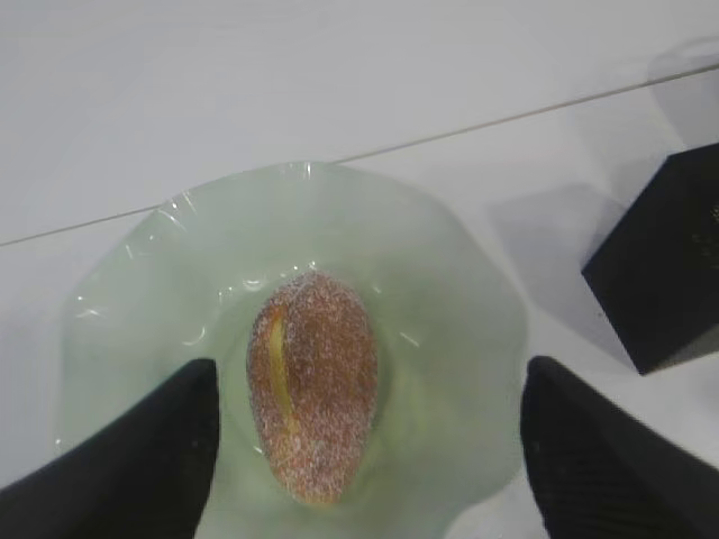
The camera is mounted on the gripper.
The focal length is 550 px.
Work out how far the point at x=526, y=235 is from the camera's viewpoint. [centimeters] 35.5 cm
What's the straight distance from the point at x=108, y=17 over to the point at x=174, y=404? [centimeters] 45.0 cm
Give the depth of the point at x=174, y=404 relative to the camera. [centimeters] 9.5 cm
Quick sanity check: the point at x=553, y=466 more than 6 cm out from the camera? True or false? true
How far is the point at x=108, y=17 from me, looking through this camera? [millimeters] 451 mm
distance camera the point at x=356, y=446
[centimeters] 24.1 cm
